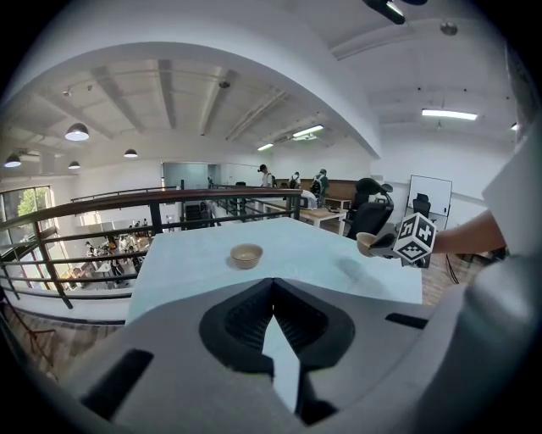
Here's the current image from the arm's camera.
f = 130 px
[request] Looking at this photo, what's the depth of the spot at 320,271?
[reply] Approximately 1.4 ft
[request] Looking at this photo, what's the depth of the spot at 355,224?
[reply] Approximately 2.4 ft
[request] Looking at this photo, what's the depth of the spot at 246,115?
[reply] Approximately 11.9 ft
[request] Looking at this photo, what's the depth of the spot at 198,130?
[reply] Approximately 15.3 ft
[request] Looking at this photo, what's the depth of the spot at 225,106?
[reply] Approximately 10.6 ft
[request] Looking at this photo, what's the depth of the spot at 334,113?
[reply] Approximately 4.6 ft
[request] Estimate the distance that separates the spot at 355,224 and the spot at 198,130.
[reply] Approximately 21.7 ft
